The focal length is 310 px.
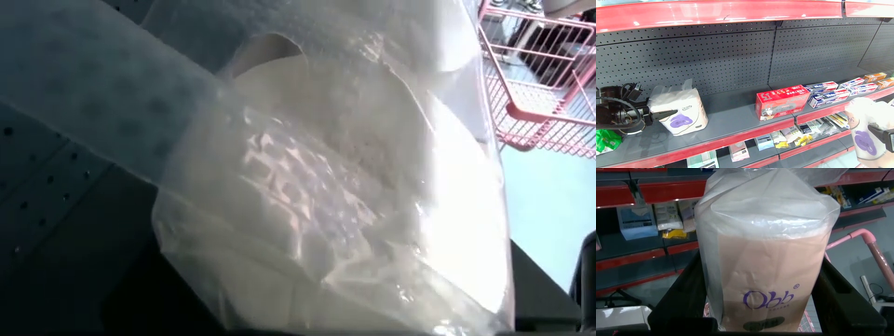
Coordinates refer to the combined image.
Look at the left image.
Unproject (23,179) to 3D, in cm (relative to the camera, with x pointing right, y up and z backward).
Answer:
(-19.8, -0.4, -22.3)

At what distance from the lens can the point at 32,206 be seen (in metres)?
0.234

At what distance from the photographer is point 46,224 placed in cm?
24.9

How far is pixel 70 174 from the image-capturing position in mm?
261

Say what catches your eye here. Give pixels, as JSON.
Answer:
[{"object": "pink cart", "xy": [549, 84]}]

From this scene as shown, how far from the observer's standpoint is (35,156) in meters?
0.228

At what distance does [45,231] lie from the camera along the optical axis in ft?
0.817

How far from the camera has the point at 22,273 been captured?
23.4 cm

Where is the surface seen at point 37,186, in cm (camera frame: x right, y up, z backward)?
(-19.7, -0.9, -23.5)

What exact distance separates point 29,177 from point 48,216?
0.039 meters

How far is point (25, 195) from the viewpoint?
228mm

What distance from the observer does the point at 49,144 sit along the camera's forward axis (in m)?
0.236
